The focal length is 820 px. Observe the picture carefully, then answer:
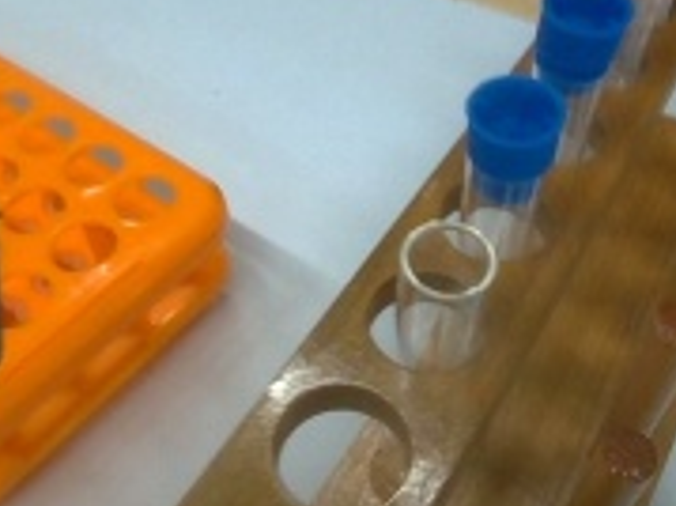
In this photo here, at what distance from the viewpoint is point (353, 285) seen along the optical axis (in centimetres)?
15.9

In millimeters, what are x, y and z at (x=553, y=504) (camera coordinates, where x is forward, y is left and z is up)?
(205, -51, -59)

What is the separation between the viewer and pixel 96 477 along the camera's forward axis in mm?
226

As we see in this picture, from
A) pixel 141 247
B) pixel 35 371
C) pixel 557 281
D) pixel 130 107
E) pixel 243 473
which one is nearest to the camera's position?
pixel 243 473

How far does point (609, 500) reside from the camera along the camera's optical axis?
15.3 cm

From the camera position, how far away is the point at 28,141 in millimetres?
247

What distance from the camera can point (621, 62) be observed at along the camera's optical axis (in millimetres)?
188

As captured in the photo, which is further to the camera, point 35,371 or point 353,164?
point 353,164

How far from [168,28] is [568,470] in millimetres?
252

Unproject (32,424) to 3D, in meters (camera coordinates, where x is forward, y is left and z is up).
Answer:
(0.209, 0.079, -0.044)

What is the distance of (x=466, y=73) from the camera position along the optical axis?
1.093ft

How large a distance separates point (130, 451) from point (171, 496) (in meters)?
0.019

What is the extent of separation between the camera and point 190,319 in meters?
0.242

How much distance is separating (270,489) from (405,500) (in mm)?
21

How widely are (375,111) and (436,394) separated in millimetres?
192

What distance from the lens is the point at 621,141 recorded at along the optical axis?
0.183 meters

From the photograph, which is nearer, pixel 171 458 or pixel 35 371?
pixel 35 371

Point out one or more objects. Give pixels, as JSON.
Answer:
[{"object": "uncapped clear tube", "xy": [447, 288]}]
